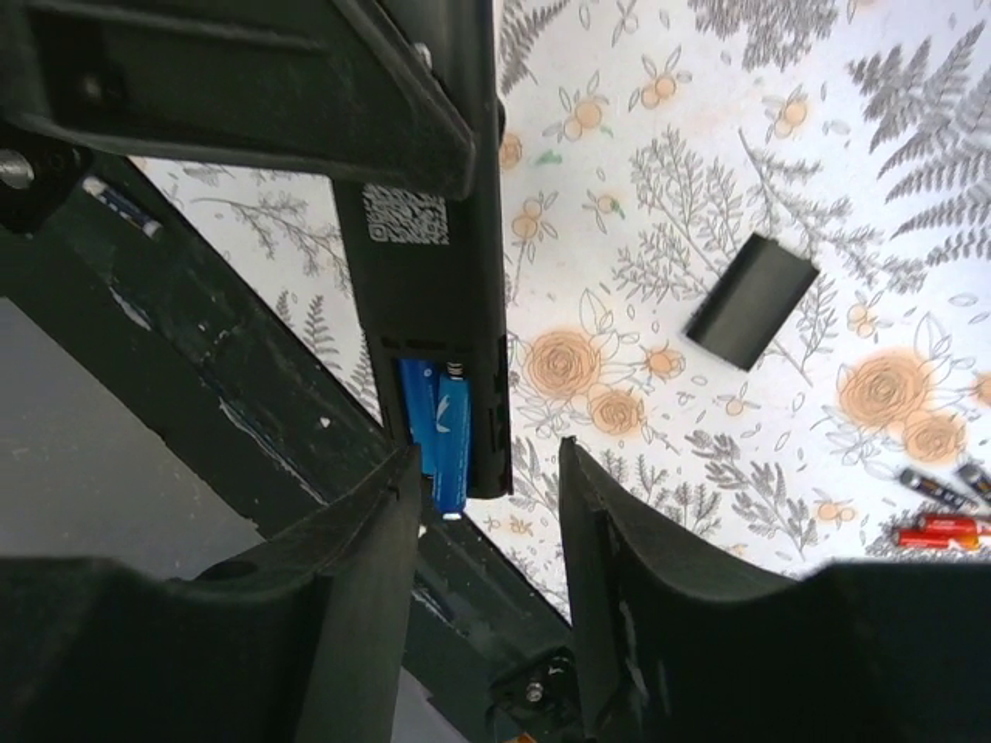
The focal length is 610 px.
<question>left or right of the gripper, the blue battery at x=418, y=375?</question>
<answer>The answer is left.</answer>
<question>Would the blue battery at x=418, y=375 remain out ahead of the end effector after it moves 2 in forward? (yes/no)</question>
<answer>No</answer>
